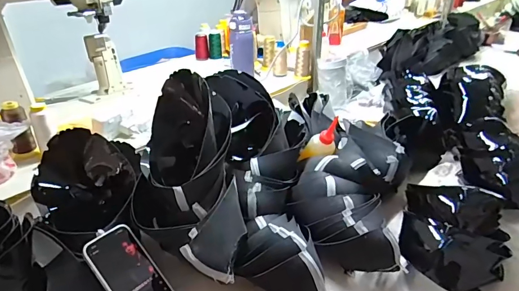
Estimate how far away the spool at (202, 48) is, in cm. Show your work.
Edges: (201, 32), (202, 60)
Real size ≈ 11.1 cm
Size in the image = √((202 − 201)² + (60 − 32)²) = 28 px
Focal length ≈ 380 px
Depth = focal length × real size ÷ size in the image = 380 × 11.1 ÷ 28 = 150.6 cm
